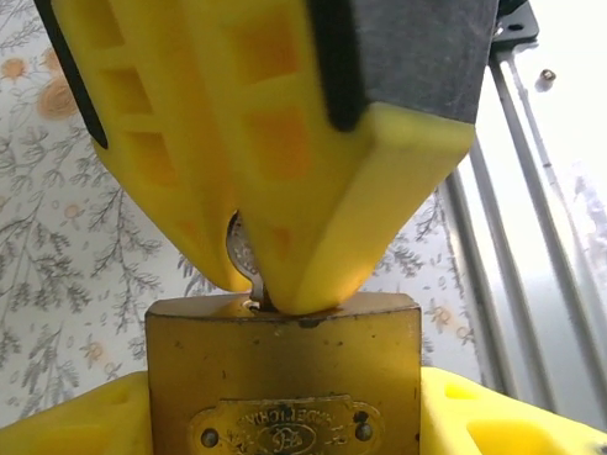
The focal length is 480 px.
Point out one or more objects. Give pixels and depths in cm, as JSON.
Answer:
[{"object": "key", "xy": [241, 257], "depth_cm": 8.4}, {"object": "brass padlock", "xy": [283, 413], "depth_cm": 7.7}]

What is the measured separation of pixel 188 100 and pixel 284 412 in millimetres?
52

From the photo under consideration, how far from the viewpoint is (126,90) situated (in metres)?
0.08

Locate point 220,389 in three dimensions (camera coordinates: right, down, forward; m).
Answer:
(-0.013, 0.026, 0.077)

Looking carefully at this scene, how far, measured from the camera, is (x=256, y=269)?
0.278ft

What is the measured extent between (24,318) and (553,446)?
30.4 cm

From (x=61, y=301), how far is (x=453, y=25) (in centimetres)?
29.3

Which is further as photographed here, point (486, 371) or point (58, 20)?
point (486, 371)

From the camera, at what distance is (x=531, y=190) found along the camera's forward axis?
0.30 meters

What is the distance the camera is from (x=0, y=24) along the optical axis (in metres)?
0.38

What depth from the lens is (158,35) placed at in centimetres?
7.0

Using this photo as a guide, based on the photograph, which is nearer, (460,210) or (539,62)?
(460,210)

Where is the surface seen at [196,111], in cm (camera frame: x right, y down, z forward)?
(-1.7, -1.9, 7.6)

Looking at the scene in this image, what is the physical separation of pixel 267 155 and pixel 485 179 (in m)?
0.27

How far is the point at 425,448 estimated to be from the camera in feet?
0.21

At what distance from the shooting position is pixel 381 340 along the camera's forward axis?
8.0 centimetres

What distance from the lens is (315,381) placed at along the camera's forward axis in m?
0.08

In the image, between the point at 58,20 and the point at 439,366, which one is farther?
the point at 439,366
